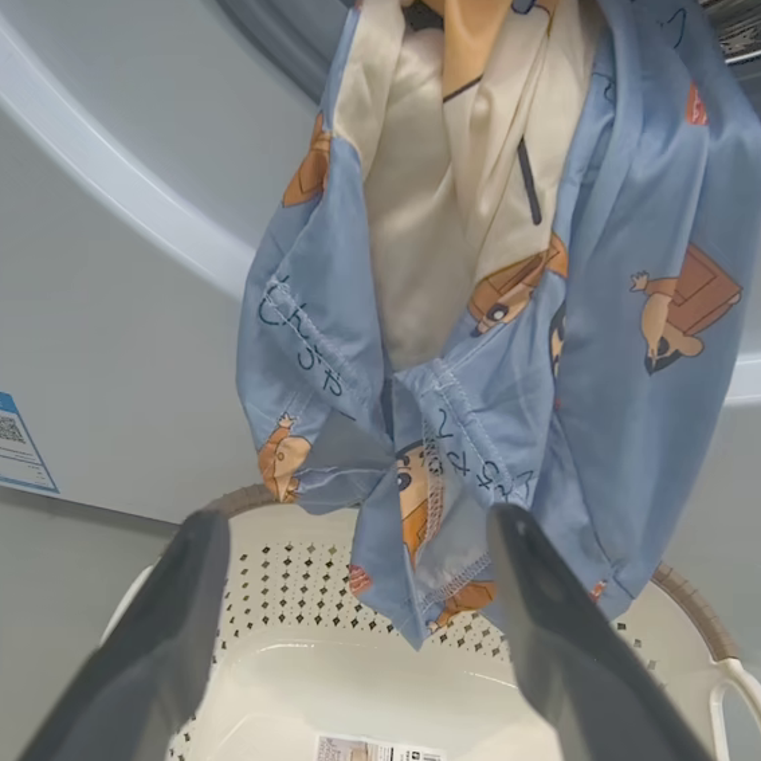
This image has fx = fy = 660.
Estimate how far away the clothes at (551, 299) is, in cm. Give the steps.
True size ≈ 16.6 cm
Edges: (279, 206), (735, 362)
Size in the image = sqrt((735 - 279)^2 + (362 - 206)^2) = 482 px
Distance = focal length * true size / size in the image = 660 * 16.6 / 482 = 22.7 cm
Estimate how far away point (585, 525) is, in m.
0.255
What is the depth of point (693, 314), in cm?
22.5
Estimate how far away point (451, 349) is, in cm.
24.1
